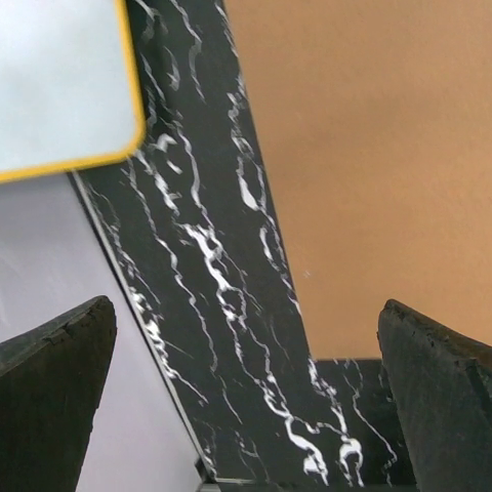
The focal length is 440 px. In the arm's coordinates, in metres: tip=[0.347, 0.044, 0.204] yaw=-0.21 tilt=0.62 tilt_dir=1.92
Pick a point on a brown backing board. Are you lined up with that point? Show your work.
Brown backing board: at (476, 125)
Going straight down, the gripper lands at: (341, 190)
Gap right in the picture ≈ 0.077 m
Gap up in the picture ≈ 0.047 m
Picture right, in the arm's axes = (cos(yaw), sin(yaw)) = (cos(-0.21), sin(-0.21)) = (0.978, -0.208)
Picture up, in the arm's axes = (-sin(yaw), cos(yaw)) = (0.208, 0.978)
Move = gap right · picture right + gap up · picture up = 0.077 · (0.978, -0.208) + 0.047 · (0.208, 0.978) = (0.085, 0.030) m
Target = tip + move = (0.347, 0.044) + (0.085, 0.030) = (0.432, 0.074) m
Length of the move = √(0.085² + 0.030²) = 0.090 m
Lined up (within 0.02 m)? 0.090 ≥ 0.02, so no
